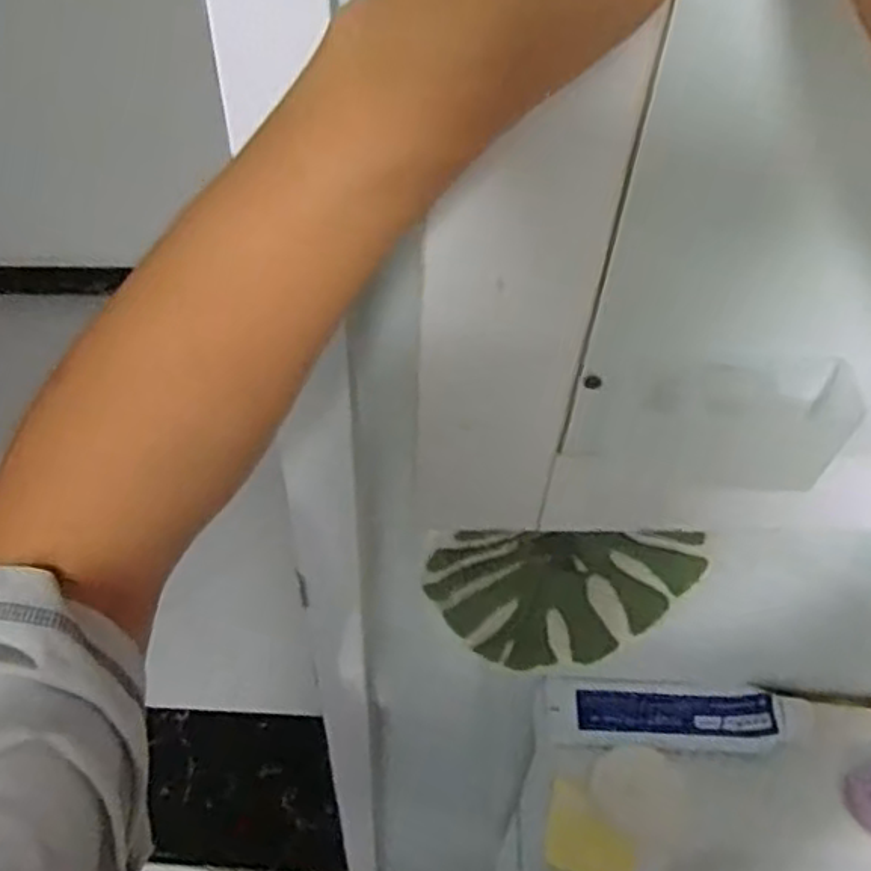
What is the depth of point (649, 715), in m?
0.65
